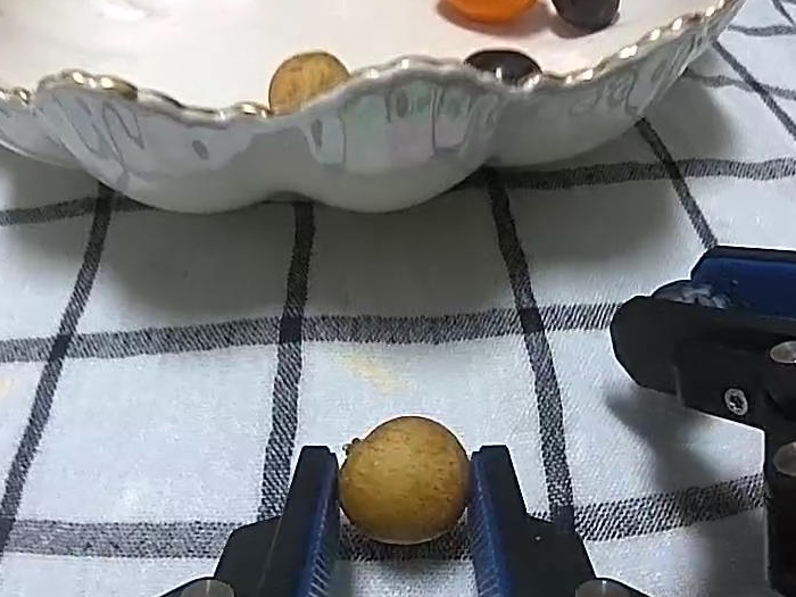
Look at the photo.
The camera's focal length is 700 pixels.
Assuming the axes x forward, y left, z up, what is the location of the tan longan in inches relative to the camera?
(4.4, 0.0, -1.2)
